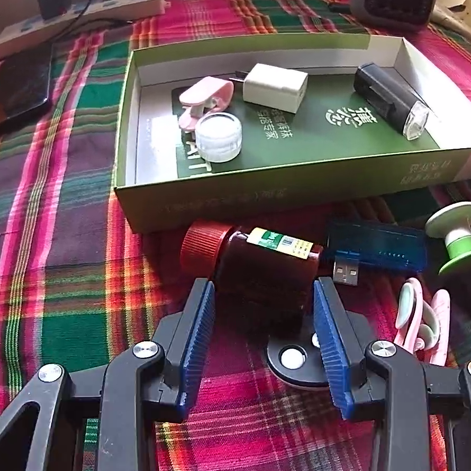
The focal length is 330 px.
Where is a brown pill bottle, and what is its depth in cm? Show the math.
Position in the image: (268, 269)
Edges: (239, 303), (260, 228)
Apparent span = √((260 − 239)² + (303 − 228)²) = 78 px
True span ≈ 3.3 cm
Depth = focal length × true span / apparent span = 330 × 3.3 / 78 = 14.0 cm
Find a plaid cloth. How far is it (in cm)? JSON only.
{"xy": [10, 264], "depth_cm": 14.4}
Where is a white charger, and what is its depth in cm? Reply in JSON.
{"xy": [268, 85], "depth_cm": 21.2}
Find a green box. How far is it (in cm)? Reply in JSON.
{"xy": [154, 188], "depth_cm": 13.5}
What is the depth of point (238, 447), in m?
0.104
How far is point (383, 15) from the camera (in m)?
0.339
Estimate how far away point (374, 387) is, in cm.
6.8
